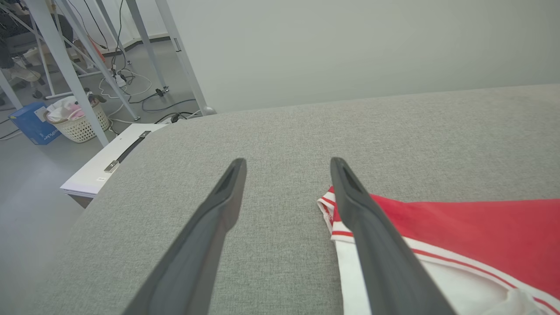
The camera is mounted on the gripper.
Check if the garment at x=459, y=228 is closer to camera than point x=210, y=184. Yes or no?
Yes
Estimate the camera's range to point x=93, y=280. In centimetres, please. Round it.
21
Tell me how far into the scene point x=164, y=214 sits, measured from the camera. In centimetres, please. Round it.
26
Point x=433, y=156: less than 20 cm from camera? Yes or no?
No
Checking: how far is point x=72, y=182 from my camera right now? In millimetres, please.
636
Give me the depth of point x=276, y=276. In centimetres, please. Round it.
19
